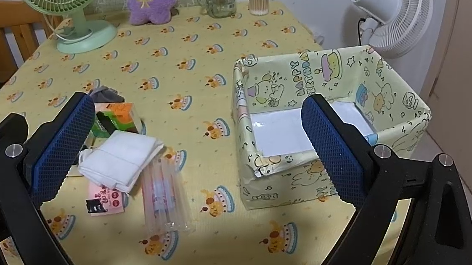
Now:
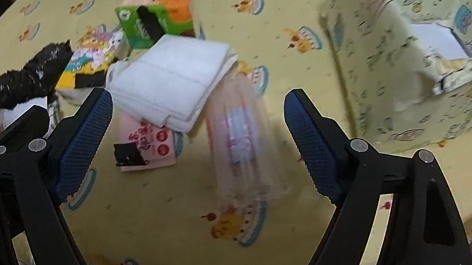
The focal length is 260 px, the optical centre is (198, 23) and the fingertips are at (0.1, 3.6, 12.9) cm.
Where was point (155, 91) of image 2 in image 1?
[108, 168]
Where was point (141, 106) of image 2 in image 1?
[100, 177]
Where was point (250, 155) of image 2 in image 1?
[164, 207]
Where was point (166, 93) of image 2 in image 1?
[114, 170]
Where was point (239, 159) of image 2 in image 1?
[158, 209]
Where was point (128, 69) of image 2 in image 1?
[92, 154]
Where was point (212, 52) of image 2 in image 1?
[144, 144]
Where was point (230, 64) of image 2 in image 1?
[157, 151]
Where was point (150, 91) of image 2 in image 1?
[105, 168]
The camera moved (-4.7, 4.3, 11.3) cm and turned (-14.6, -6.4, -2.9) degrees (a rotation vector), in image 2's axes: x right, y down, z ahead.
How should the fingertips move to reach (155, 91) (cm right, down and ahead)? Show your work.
In image 1: (108, 168)
Lens distortion: too large to triangulate
Depth by eye ≈ 16.7 cm
Right of the camera = (x − centre x) × depth ÷ focal length = (155 − 198) × 16.7 ÷ 260 = -2.8 cm
Down from the camera = (y − centre y) × depth ÷ focal length = (91 − 23) × 16.7 ÷ 260 = 4.4 cm
Offset = (right, down, depth) − fingertips = (-2.8, 4.4, 16.7) − (0.1, 3.6, 12.9) = (-2.9, 0.8, 3.8) cm
Between the fingers? no
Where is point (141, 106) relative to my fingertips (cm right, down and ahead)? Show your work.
In image 1: (100, 177)
Lens distortion: too large to triangulate
Depth by eye ≈ 16.3 cm
Right of the camera ≈ -3.7 cm
Down from the camera ≈ 5.5 cm
Offset = (right, down, depth) − fingertips = (-3.7, 5.5, 16.3) − (0.1, 3.6, 12.9) = (-3.8, 1.9, 3.4) cm
Between the fingers? no
